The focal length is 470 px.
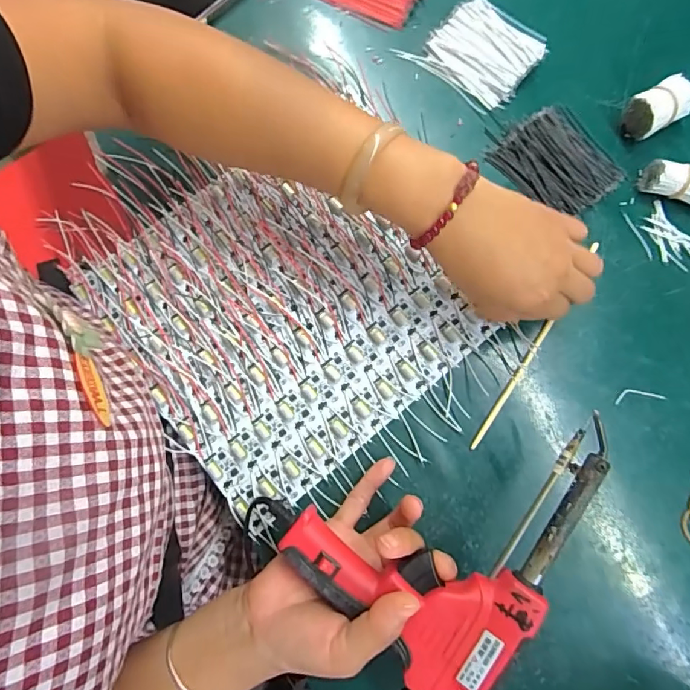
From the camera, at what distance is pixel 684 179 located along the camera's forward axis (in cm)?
36.9

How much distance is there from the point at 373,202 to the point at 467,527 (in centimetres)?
23.7

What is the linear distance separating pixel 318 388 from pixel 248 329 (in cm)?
7.2

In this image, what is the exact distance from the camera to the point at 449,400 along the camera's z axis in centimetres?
35.4

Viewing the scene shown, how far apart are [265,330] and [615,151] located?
0.331 meters

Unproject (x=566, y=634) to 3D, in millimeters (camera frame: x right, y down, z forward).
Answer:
(152, 199, 327)

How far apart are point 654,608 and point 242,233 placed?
403 millimetres

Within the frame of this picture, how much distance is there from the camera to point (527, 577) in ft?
0.914

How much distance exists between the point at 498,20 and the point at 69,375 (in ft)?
1.449

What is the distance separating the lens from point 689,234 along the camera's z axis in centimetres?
38.2

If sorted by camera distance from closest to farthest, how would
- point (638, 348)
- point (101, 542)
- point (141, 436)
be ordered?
point (101, 542) → point (141, 436) → point (638, 348)

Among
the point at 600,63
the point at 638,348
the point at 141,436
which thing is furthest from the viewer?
the point at 600,63

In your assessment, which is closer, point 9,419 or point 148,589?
point 9,419

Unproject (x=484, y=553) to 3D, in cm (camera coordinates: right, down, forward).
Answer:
(9.9, 14.8, 33.6)

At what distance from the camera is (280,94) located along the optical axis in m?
0.278

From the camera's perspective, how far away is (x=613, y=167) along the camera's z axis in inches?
15.52

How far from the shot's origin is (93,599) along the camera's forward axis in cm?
21.6

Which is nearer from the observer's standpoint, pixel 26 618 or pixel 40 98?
pixel 26 618

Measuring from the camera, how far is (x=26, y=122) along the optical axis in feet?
0.820

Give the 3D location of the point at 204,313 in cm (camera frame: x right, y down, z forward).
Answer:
(-11.0, -2.5, 36.6)

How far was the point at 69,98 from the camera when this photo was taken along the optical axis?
0.258 m

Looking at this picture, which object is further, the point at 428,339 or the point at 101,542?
the point at 428,339

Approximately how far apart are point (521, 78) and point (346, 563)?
0.407 m
